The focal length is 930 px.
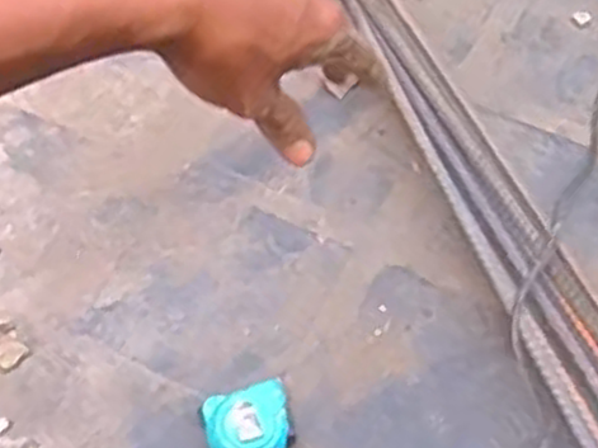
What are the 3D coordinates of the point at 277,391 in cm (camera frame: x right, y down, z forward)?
(-1.8, 14.1, 78.0)

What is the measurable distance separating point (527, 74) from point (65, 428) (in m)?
0.602

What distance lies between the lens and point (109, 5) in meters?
0.346

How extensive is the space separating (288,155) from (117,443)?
1.379 feet

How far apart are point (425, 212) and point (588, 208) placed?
15.9cm

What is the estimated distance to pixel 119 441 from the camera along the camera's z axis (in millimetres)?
786

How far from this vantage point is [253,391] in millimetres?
774

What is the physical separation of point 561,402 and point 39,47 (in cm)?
54.3

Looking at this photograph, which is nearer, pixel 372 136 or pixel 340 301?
pixel 340 301

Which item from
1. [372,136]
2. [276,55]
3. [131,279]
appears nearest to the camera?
[276,55]

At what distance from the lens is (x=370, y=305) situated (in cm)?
85.9

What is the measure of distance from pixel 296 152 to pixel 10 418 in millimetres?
461

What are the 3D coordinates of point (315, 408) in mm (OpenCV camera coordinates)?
(14, 160, 805)

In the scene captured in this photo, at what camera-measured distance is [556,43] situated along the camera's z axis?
103.7cm

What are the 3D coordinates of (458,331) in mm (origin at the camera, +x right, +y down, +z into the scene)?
(145, 98, 839)

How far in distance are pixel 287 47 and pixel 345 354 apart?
47.4cm

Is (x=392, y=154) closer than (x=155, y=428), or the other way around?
(x=155, y=428)

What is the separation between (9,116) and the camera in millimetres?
975

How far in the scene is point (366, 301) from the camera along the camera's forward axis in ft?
2.827

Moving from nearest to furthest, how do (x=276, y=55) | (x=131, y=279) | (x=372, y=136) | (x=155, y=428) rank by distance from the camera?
1. (x=276, y=55)
2. (x=155, y=428)
3. (x=131, y=279)
4. (x=372, y=136)

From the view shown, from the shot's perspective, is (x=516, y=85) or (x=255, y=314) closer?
(x=255, y=314)

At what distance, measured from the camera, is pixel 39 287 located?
2.854ft

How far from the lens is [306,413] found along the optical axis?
0.804 metres
